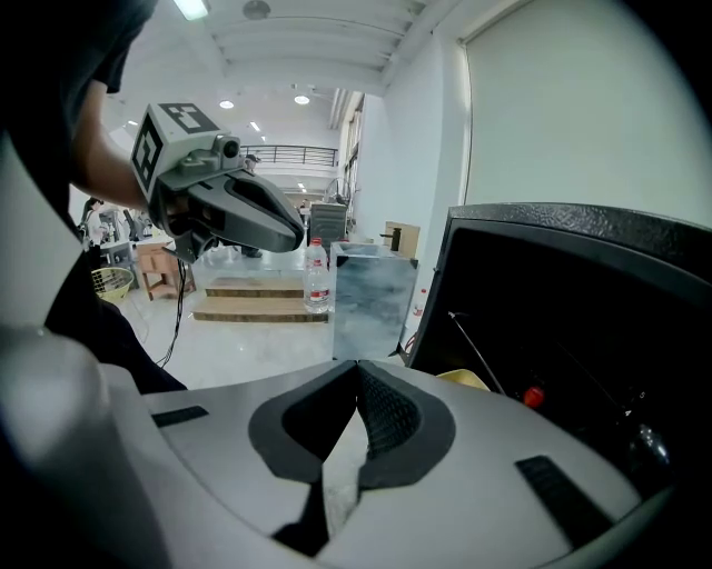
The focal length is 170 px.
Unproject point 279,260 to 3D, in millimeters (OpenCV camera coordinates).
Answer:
(-1203, -290, 2516)

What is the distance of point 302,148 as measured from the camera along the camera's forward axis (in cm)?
537.6

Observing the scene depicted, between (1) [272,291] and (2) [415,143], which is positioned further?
(1) [272,291]

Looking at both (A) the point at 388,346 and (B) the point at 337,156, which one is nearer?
(A) the point at 388,346

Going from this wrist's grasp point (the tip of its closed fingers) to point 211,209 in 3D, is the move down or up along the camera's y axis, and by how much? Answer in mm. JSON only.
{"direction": "up", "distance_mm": 112}

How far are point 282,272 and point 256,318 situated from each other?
2.555 ft

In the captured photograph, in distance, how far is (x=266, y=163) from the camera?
532.9 cm

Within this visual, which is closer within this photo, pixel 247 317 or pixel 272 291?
pixel 247 317

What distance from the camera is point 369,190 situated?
2080 millimetres

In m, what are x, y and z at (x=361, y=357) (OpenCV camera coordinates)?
(0.037, 0.597, 1.211)

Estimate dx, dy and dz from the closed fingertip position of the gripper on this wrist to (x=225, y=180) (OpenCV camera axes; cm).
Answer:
(-12.4, -15.2, 2.3)

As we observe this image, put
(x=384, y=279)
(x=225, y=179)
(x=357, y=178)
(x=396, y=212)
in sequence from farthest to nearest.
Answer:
(x=357, y=178) > (x=396, y=212) > (x=384, y=279) > (x=225, y=179)

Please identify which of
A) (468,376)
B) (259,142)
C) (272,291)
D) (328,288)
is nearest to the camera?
(468,376)

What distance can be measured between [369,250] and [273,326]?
113.2 centimetres

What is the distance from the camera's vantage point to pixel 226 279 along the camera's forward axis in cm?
183.5

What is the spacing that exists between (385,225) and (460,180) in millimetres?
813

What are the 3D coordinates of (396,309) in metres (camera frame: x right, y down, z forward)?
(0.275, 0.208, 1.113)

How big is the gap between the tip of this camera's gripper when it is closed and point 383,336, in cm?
115.3

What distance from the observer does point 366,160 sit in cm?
222.4

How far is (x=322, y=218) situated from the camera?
2141 millimetres

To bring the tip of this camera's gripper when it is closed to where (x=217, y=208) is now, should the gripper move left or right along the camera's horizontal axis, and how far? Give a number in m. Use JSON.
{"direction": "left", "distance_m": 0.108}

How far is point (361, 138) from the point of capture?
251.0cm

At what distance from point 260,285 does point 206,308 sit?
652 millimetres

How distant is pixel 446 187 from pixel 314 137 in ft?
22.092

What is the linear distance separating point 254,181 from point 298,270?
2133 mm

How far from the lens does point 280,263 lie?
93.28 inches

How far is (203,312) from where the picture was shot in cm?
132.5
